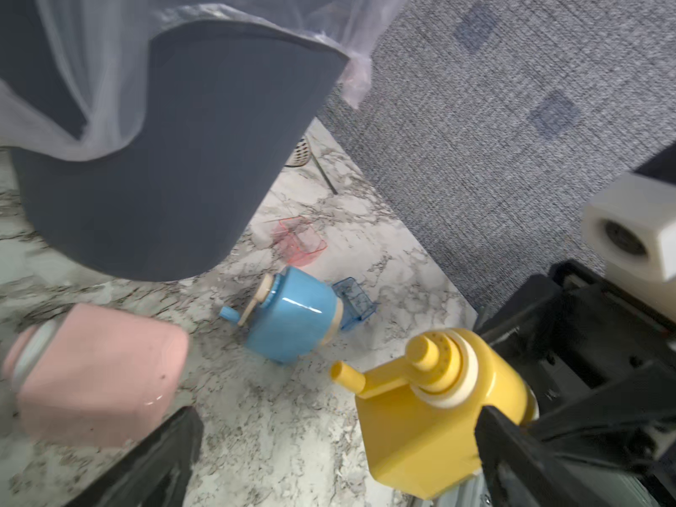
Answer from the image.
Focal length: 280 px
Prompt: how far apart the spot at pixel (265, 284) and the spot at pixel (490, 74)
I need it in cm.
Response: Around 61.7 centimetres, point to point.

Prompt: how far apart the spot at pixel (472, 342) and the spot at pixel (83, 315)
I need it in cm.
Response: Around 19.9 centimetres, point to point.

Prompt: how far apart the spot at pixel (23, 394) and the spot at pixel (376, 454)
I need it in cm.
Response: Around 16.2 centimetres, point to point.

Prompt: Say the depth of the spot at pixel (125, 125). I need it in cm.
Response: 13.0 centimetres.

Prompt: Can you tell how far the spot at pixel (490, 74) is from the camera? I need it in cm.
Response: Roughly 58.3 centimetres.

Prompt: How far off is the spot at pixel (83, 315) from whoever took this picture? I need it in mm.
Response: That's 145 millimetres.

